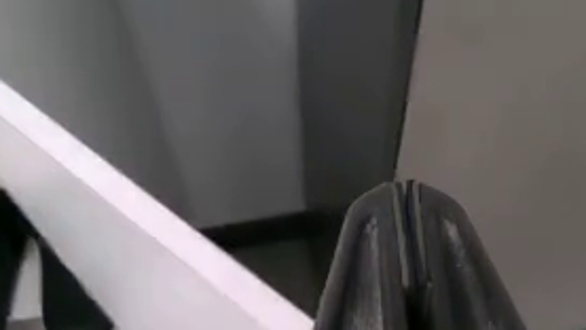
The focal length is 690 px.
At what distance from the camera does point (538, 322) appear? about 802 mm
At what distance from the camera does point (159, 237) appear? about 232 mm
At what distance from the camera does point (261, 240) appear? about 1174 mm
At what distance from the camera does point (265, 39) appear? about 794 mm
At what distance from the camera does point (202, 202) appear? about 1064 mm
